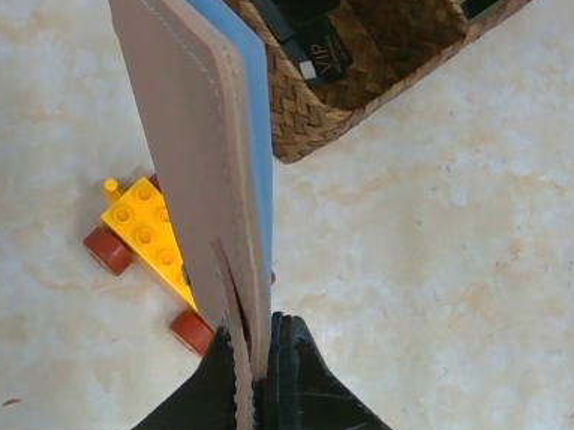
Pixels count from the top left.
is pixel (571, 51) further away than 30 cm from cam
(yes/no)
Yes.
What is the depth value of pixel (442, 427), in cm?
The camera is 40.8 cm from pixel (442, 427).
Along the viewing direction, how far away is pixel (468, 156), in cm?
Around 45.0 cm.
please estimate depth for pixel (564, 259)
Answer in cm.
It's roughly 46.3 cm from the lens.
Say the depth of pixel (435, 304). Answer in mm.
422 mm.
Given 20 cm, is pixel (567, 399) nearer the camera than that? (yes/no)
No.
